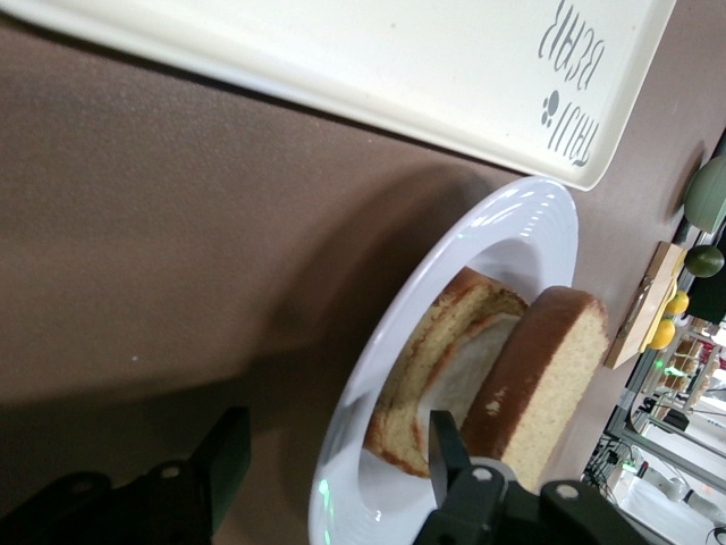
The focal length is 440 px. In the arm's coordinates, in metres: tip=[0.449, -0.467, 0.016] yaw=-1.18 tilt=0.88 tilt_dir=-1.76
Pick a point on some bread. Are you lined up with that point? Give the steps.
Bread: at (472, 298)
Spot straight below the gripper: (338, 443)
Gap right in the picture ≈ 0.084 m
Gap up in the picture ≈ 0.026 m
Picture right, in the arm's axes = (cos(yaw), sin(yaw)) = (cos(-1.18), sin(-1.18)) = (0.381, -0.925)
Picture up, in the arm's axes = (-sin(yaw), cos(yaw)) = (0.925, 0.381)
Move = gap right * picture right + gap up * picture up = 0.084 * (0.381, -0.925) + 0.026 * (0.925, 0.381) = (0.056, -0.068) m
New position = tip + move = (0.449, -0.467) + (0.056, -0.068) = (0.505, -0.535) m
Distance to move = sqrt(0.056^2 + (-0.068)^2) = 0.088 m
Lined up (within 0.02 m)? 0.088 >= 0.02, so no
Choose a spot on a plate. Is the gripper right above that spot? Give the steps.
Plate: at (517, 237)
Spot straight below the gripper: (338, 443)
Gap right in the picture ≈ 0.117 m
Gap up in the picture ≈ 0.046 m
Picture right, in the arm's axes = (cos(yaw), sin(yaw)) = (cos(-1.18), sin(-1.18)) = (0.381, -0.925)
Picture up, in the arm's axes = (-sin(yaw), cos(yaw)) = (0.925, 0.381)
Move = gap right * picture right + gap up * picture up = 0.117 * (0.381, -0.925) + 0.046 * (0.925, 0.381) = (0.087, -0.091) m
New position = tip + move = (0.449, -0.467) + (0.087, -0.091) = (0.536, -0.558) m
Distance to move = sqrt(0.087^2 + (-0.091)^2) = 0.126 m
Lined up (within 0.02 m)? 0.126 >= 0.02, so no
